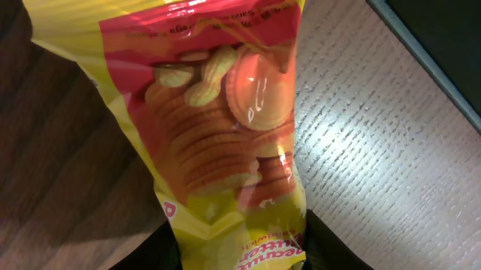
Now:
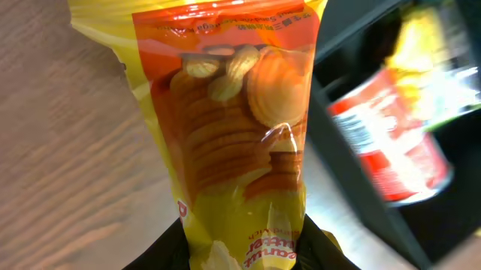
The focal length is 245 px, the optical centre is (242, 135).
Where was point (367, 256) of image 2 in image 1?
out of view
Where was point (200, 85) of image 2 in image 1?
moved
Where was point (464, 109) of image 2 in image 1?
out of view
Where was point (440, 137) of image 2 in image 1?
out of view
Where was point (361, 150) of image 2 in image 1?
out of view
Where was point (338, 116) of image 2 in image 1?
out of view
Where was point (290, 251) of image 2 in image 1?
on the gripper
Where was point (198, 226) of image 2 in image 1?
moved
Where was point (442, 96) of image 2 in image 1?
out of view
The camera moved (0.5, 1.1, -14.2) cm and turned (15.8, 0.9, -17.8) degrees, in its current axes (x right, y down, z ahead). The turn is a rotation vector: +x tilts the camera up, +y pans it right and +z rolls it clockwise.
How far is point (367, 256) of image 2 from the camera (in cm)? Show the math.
Match in image 1: out of view, so can't triangulate
Depth ≈ 26.5 cm
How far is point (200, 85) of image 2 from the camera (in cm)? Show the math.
Match in image 1: it moved, so can't triangulate
Depth ≈ 6.2 cm
